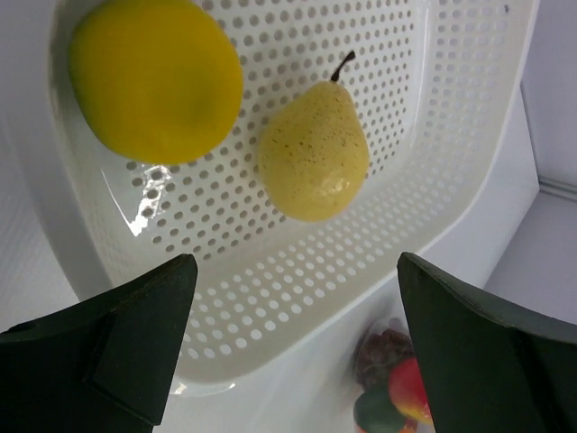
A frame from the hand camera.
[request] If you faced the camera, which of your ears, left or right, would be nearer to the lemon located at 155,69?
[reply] Right
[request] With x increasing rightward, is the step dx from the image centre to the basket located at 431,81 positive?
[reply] Yes
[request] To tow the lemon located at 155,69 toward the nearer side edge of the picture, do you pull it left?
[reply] Yes
